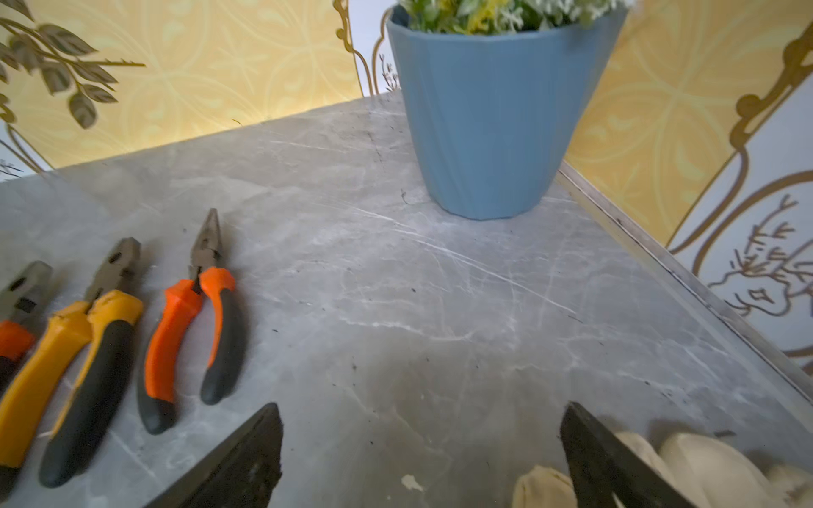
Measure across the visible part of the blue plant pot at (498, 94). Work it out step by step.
Physical size ~ 11.9 cm
Edges: (502, 217), (506, 35)
Size in the image = sqrt((506 - 502)**2 + (217 - 35)**2) = 182 px
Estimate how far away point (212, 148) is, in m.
0.364
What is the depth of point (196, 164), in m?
0.342
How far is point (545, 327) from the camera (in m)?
0.177
